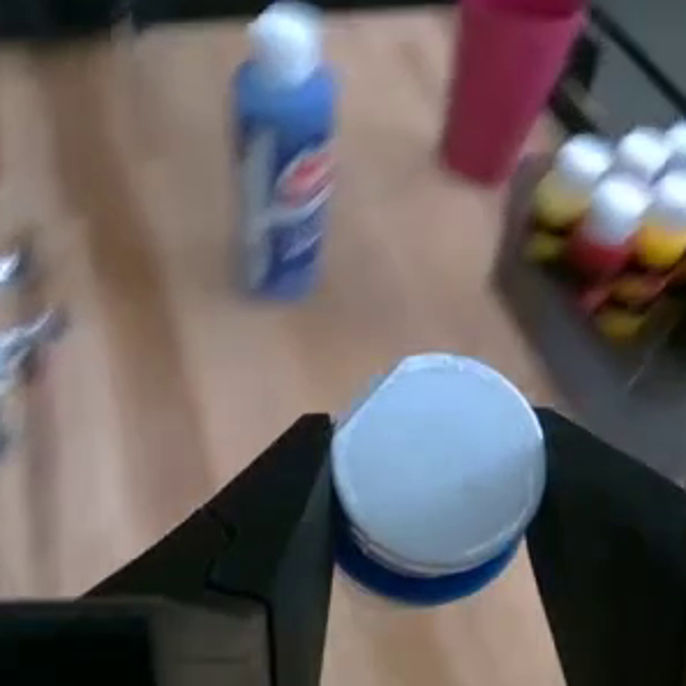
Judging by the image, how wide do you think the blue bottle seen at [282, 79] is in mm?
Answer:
44
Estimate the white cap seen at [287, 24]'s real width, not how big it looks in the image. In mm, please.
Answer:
30
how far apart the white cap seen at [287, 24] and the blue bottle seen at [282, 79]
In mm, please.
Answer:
24
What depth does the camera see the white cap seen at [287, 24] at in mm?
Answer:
332
